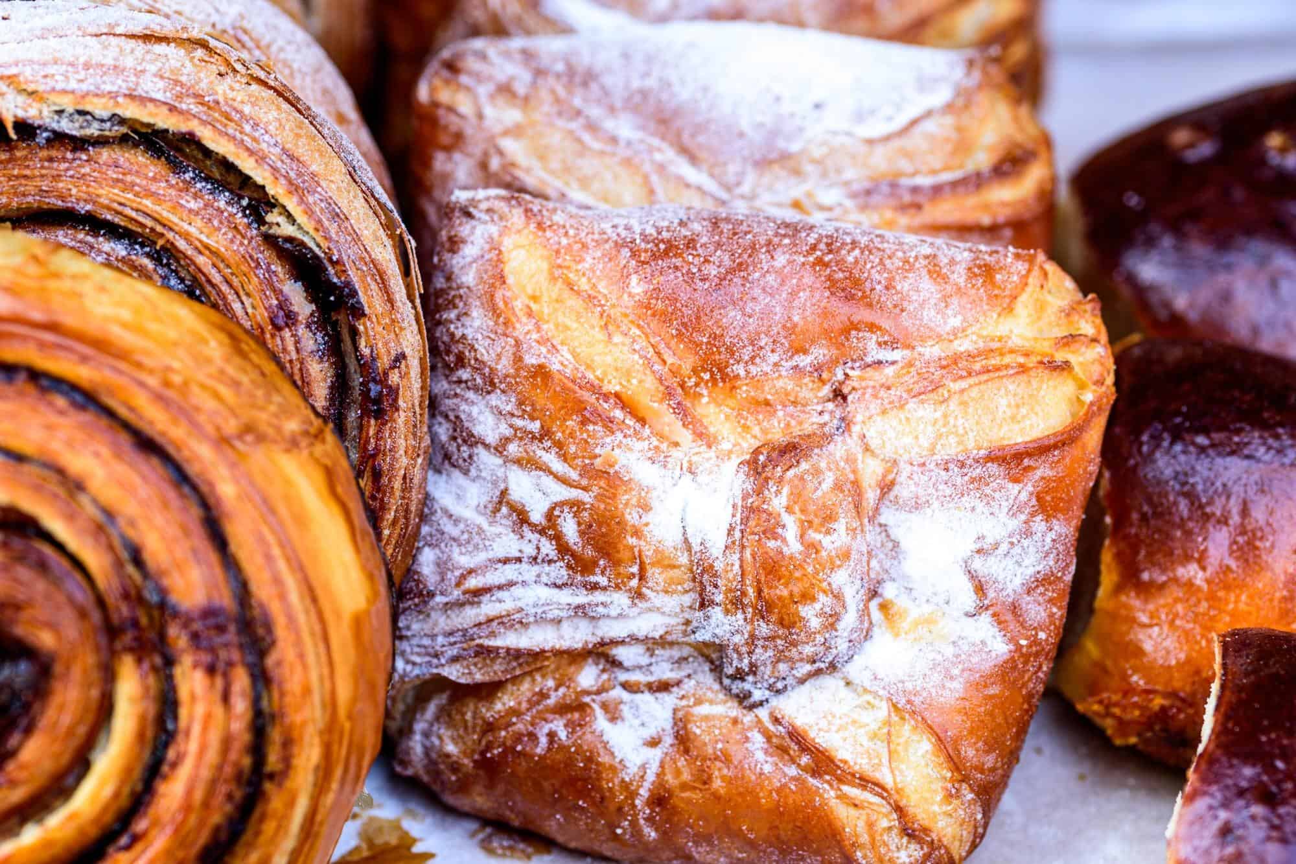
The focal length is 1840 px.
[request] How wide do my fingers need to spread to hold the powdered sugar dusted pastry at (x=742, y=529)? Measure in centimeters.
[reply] Around 10.5 cm, I'd say.
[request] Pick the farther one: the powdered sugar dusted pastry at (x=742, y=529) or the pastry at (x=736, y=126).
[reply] Probably the pastry.
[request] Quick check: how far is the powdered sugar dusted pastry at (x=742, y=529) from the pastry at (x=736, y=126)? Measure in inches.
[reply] About 3.4 in.
